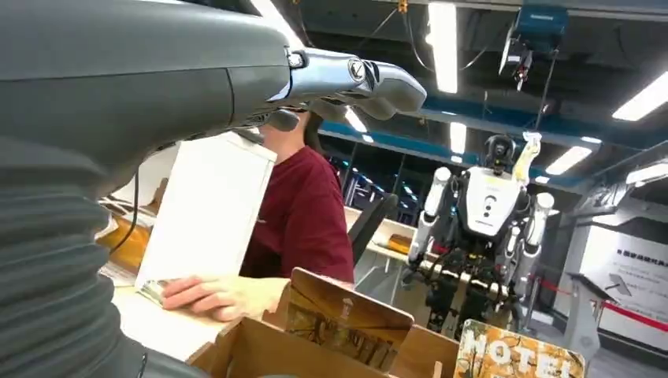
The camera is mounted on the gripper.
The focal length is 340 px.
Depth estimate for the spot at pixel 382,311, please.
129mm

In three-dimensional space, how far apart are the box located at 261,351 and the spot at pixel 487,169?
2022mm

